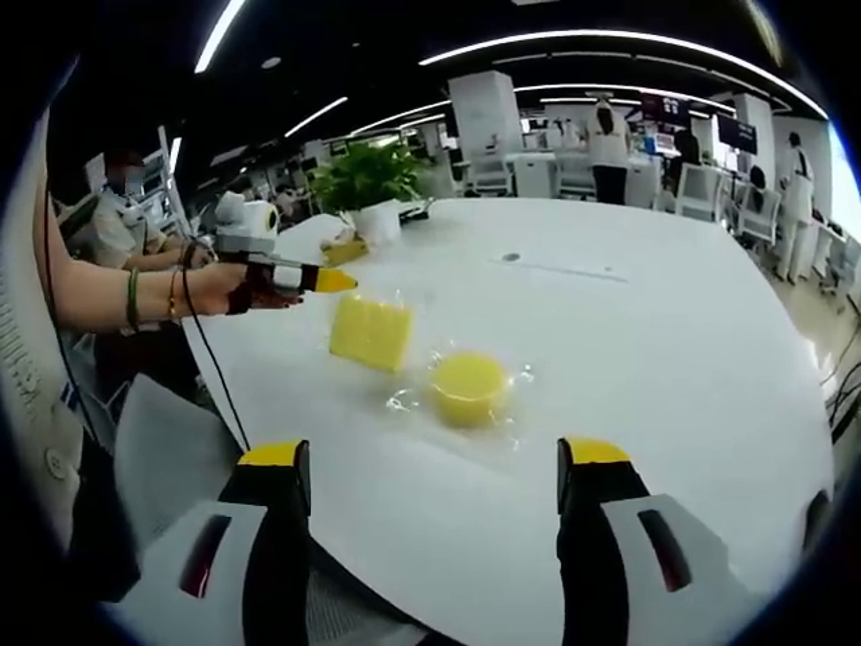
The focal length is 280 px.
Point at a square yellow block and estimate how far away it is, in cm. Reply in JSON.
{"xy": [371, 330], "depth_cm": 32.6}
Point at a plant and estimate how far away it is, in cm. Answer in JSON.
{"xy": [369, 175], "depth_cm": 71.4}
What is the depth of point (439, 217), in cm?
100.3
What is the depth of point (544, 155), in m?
2.653
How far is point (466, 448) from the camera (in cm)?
26.1
